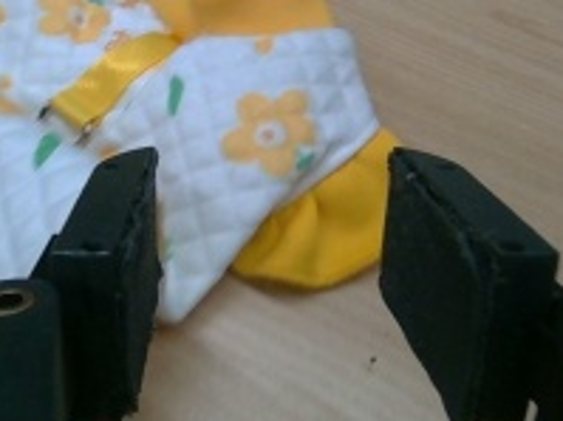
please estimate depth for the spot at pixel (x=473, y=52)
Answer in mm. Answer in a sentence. Relative to the camera, the spot at pixel (x=473, y=52) sits at a depth of 240 millimetres.
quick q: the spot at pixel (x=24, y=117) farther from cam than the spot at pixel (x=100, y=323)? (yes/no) yes
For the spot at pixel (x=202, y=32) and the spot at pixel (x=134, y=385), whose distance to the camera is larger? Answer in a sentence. Depth comparison of the spot at pixel (x=202, y=32) and the spot at pixel (x=134, y=385): the farther is the spot at pixel (x=202, y=32).
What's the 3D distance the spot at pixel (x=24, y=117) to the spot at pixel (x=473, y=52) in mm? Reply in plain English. Straight-line distance, the spot at pixel (x=24, y=117) to the spot at pixel (x=473, y=52): 168 millimetres.
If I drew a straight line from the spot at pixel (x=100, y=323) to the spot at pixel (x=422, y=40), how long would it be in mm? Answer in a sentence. Between the spot at pixel (x=100, y=323) and the spot at pixel (x=422, y=40), the distance is 204 millimetres.
